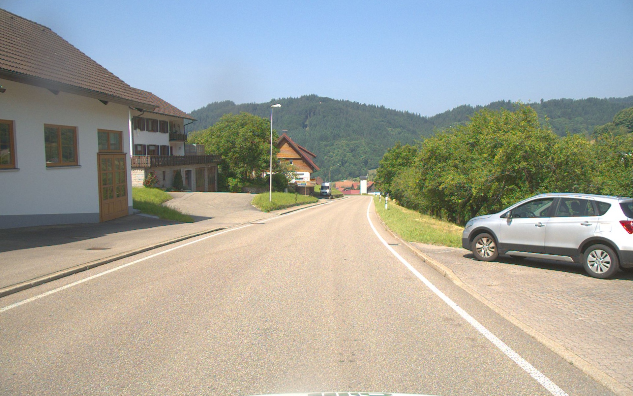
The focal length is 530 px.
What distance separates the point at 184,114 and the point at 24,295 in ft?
207

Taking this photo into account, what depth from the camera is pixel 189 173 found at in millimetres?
67922

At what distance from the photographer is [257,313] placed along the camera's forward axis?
691 centimetres

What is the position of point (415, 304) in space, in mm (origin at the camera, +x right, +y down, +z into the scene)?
(1352, 1504, 7687)

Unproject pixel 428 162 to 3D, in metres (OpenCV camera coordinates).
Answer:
(6.09, -1.75, 30.37)

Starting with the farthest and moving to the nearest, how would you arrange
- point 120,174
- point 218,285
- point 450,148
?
point 450,148 > point 120,174 > point 218,285

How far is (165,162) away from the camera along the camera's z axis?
57.1 m

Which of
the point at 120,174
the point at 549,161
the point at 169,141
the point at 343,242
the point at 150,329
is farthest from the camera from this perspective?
the point at 169,141

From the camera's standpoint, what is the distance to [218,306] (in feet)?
24.2

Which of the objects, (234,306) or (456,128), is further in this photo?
(456,128)

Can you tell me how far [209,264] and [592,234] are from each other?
786cm

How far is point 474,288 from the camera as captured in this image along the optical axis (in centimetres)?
898

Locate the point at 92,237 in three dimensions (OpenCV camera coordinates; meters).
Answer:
(-7.42, 1.30, 17.20)

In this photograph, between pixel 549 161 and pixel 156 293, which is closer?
pixel 156 293

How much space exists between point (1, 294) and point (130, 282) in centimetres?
205

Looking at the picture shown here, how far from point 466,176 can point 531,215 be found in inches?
500

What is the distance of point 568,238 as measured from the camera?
35.7ft

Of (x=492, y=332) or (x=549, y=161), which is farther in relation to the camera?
(x=549, y=161)

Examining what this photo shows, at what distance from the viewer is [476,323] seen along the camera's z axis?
6.55m

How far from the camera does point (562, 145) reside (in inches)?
860

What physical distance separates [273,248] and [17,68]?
9212 millimetres

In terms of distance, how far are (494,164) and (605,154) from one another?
5.36m

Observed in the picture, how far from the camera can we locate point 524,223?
11.6 m
